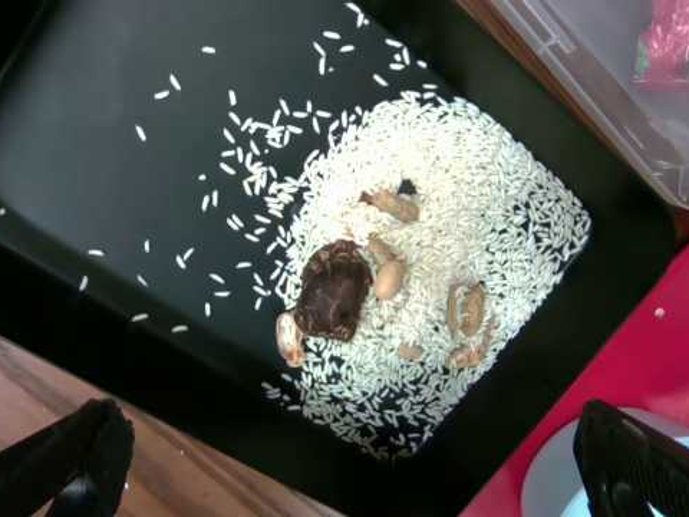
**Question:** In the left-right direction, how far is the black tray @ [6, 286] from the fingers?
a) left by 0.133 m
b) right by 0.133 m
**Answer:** a

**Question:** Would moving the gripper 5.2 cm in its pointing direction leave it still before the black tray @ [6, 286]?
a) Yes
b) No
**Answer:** a

